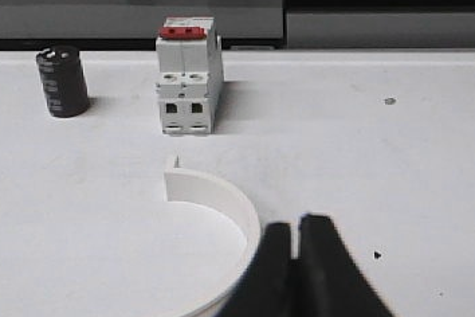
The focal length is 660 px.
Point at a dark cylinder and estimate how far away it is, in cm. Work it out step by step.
Pixel: (58, 63)
Edges: (55, 46), (70, 116)
Size in pixels = √((70 − 55)² + (116 − 46)²) = 72 px
Real size ≈ 5.2 cm
Distance from the camera = focal length × real size / size in pixels = 660 × 5.2 / 72 = 47.7 cm
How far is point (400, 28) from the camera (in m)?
0.581
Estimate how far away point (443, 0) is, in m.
0.577
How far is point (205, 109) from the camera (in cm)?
45.9
